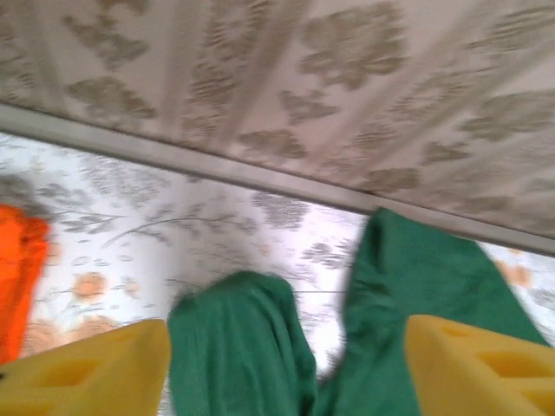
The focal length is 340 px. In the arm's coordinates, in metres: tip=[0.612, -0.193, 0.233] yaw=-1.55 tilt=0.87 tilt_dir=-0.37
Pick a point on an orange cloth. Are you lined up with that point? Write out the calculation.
Orange cloth: at (22, 234)
Spot straight below the gripper: (182, 329)
Error right in the image ≈ -0.112 m
Error up in the image ≈ 0.060 m
Image right, in the arm's axes = (cos(yaw), sin(yaw)) = (cos(-1.55), sin(-1.55)) = (0.021, -1.000)
Image up, in the arm's axes = (-sin(yaw), cos(yaw)) = (1.000, 0.021)
Move = error right * image right + error up * image up = -0.112 * (0.021, -1.000) + 0.060 * (1.000, 0.021) = (0.058, 0.113) m
New position = tip + move = (0.612, -0.193) + (0.058, 0.113) = (0.670, -0.080) m
Length of the move = sqrt(0.058^2 + 0.113^2) = 0.127 m
Lined up (within 0.02 m)? 0.127 >= 0.02, so no
